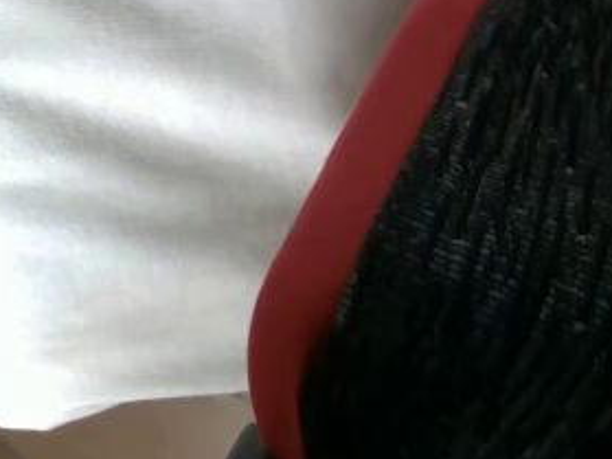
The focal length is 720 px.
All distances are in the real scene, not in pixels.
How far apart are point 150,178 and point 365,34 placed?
2.00 inches

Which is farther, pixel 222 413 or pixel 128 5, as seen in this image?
pixel 222 413

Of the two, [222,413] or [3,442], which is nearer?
[222,413]

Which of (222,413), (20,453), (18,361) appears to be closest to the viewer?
(18,361)

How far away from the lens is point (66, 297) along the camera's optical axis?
5.71 inches

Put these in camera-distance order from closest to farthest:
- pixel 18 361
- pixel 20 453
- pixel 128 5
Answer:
1. pixel 128 5
2. pixel 18 361
3. pixel 20 453

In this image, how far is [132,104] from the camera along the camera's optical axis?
0.446 ft

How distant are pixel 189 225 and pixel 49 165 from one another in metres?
0.030

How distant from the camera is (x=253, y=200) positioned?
0.145 m

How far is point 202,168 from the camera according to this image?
0.462ft

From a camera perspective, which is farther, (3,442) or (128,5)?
(3,442)

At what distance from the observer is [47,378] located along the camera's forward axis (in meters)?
0.152

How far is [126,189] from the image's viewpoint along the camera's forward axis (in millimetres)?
140

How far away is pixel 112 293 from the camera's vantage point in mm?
145

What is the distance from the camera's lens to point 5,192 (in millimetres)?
140

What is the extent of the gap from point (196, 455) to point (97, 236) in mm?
137

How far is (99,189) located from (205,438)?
0.137 meters

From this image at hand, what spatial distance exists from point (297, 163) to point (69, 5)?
0.173ft

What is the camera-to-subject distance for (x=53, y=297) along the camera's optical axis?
145 millimetres

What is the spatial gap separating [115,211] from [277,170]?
33 mm

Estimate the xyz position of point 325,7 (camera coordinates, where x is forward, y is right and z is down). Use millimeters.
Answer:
(135, 4, -42)

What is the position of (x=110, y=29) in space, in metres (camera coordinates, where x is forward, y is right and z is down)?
(0.133, -0.037, -0.038)

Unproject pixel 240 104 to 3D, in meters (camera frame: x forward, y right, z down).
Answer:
(0.138, -0.013, -0.024)
